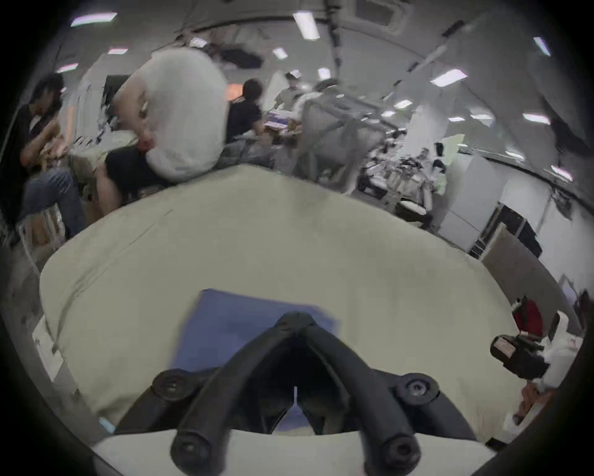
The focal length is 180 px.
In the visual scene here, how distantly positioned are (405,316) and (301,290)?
249 millimetres

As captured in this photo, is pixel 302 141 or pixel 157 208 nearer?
pixel 157 208

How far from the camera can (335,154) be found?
94.2 cm

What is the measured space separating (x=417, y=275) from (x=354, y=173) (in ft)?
2.621

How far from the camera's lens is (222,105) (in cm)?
67.0

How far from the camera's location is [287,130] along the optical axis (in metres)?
1.039

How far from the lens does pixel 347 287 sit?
0.369 meters

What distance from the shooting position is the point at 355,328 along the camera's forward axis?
11.12 inches

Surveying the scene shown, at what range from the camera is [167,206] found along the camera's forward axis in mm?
439

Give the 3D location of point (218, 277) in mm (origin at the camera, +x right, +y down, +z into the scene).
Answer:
(-145, 72, 300)

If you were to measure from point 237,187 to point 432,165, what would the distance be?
2.952 metres

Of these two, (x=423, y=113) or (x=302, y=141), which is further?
(x=423, y=113)

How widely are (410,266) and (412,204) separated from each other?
2604 mm

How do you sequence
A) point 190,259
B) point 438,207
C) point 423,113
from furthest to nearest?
1. point 423,113
2. point 438,207
3. point 190,259

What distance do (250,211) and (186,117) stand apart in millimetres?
523

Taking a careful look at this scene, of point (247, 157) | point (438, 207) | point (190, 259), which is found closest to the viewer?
point (190, 259)

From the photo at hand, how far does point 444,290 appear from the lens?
17.77 inches

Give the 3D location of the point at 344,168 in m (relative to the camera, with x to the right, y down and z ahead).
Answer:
(0.297, -0.441, 1.028)

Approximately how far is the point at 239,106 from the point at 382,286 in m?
1.530

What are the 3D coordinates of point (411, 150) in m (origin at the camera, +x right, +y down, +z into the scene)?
(3.502, -2.703, 4.257)

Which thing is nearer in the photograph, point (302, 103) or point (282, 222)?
point (282, 222)

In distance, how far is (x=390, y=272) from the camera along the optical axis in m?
0.460

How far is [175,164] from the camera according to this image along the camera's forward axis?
57.0cm
